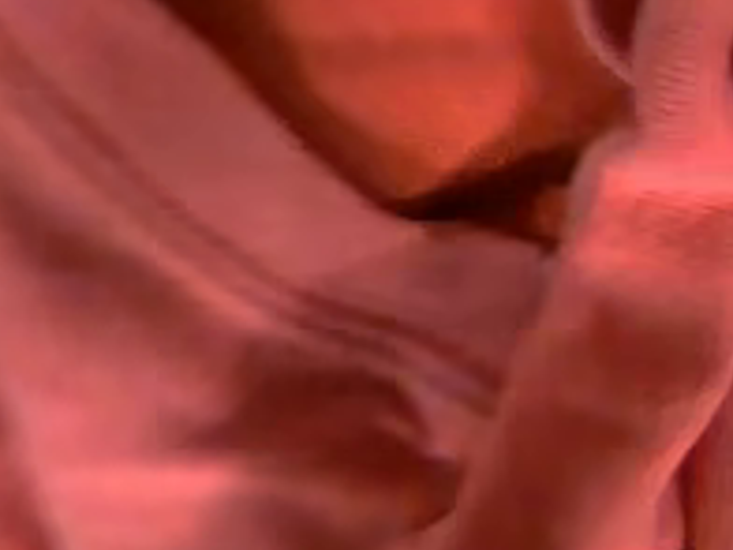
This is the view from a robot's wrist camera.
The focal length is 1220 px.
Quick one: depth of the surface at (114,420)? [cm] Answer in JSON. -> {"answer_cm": 13.3}
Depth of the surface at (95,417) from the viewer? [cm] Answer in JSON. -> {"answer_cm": 13.3}
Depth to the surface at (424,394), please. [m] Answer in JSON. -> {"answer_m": 0.129}
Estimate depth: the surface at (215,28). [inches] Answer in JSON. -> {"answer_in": 4.8}
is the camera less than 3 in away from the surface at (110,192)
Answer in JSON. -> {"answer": false}
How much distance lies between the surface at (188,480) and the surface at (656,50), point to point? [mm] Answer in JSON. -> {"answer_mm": 70}
